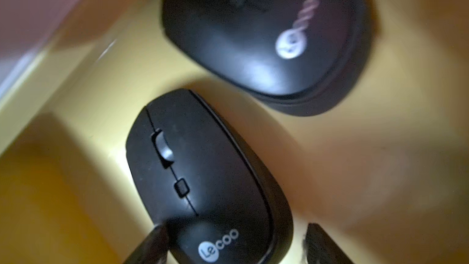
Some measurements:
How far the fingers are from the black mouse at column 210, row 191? About 1 inch straight-line.
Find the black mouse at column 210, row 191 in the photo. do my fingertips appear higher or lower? The fingertips are lower in the photo.
